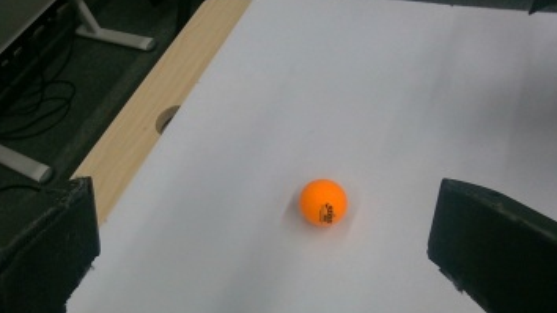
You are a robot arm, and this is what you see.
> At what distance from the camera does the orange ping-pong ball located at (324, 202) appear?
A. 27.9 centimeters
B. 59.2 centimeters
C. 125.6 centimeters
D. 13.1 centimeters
A
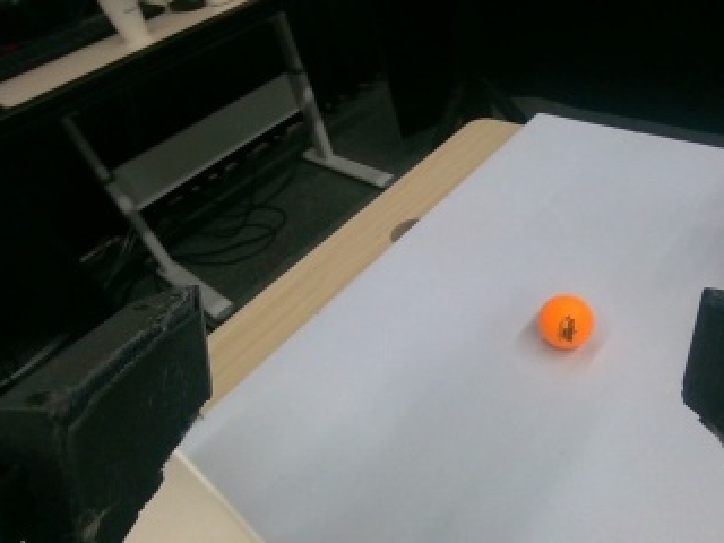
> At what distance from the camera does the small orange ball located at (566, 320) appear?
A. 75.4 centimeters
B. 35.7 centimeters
B
